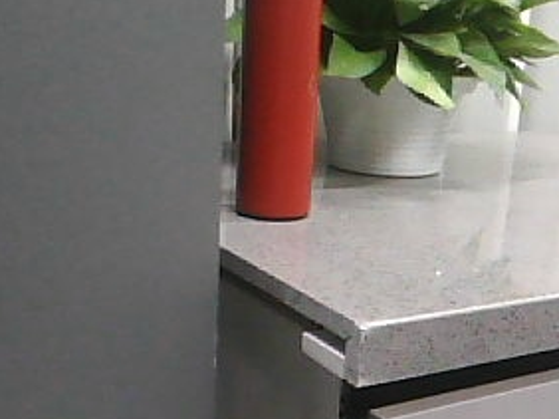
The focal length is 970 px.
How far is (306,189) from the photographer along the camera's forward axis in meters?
0.861

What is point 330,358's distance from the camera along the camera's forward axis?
1.992ft

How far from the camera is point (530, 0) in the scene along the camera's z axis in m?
1.077

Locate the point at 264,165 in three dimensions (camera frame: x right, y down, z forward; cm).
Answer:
(-1.2, -3.7, 83.4)

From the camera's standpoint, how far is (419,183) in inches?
41.04

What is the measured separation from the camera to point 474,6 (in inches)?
39.36

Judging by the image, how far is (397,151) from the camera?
1068 millimetres

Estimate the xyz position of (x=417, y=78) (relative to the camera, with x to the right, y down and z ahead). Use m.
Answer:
(0.133, -0.126, 0.936)

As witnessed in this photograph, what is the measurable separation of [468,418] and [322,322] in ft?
0.408

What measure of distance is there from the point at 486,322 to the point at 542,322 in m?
0.053

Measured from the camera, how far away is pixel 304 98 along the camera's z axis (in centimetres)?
82.4

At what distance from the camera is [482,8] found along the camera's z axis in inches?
39.57

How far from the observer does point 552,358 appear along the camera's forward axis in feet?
2.296

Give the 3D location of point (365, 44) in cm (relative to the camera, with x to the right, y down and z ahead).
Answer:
(8.6, -16.4, 97.3)
